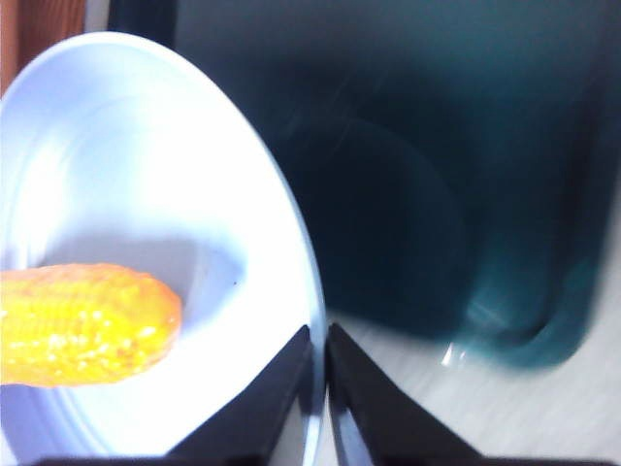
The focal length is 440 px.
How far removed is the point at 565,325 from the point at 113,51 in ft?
0.59

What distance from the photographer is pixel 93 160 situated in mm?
188

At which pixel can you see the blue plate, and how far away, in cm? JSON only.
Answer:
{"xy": [116, 155], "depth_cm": 18.1}

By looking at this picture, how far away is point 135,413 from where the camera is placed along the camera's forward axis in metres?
0.19

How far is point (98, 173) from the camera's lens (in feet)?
0.62

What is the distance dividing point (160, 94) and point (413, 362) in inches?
5.58

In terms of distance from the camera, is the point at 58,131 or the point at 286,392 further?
the point at 58,131

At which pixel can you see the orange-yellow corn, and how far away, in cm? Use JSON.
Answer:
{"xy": [77, 324], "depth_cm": 14.4}

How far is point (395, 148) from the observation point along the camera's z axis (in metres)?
0.18

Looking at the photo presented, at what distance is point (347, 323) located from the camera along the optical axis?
0.19 metres

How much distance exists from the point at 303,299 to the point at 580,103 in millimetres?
113

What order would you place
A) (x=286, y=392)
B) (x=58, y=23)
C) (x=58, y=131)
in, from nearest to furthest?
(x=286, y=392) → (x=58, y=131) → (x=58, y=23)

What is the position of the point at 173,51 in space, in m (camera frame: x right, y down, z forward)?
(-0.080, -0.099, 0.243)

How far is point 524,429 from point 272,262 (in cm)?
11.2

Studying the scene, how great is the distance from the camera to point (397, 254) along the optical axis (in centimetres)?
18.1

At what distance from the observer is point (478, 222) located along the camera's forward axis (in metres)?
0.17

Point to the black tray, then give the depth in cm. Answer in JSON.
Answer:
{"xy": [407, 194], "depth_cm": 17.8}

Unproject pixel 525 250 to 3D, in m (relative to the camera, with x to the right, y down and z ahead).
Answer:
(0.074, 0.007, 0.157)

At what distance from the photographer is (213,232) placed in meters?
0.16

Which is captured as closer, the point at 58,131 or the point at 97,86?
the point at 97,86
